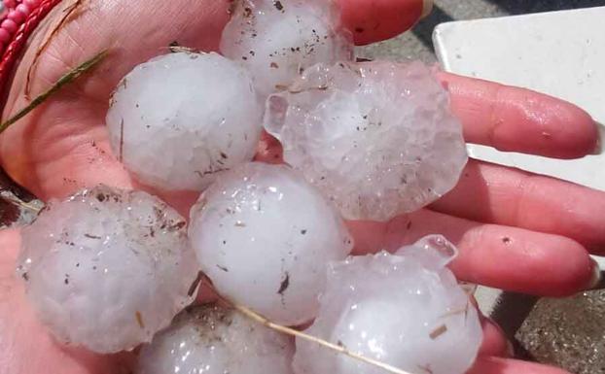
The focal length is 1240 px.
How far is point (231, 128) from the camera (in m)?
0.295
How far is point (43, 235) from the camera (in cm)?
27.8
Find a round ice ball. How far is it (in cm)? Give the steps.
Pixel: (370, 135)
Edge pixels: (268, 102), (463, 166)
Apparent size = √((463 - 268)² + (166 - 102)²) = 205 px
Real size ≈ 4.8 cm
Distance = focal length × real size / apparent size = 1240 × 4.8 / 205 = 29.0 cm
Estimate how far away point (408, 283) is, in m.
0.271
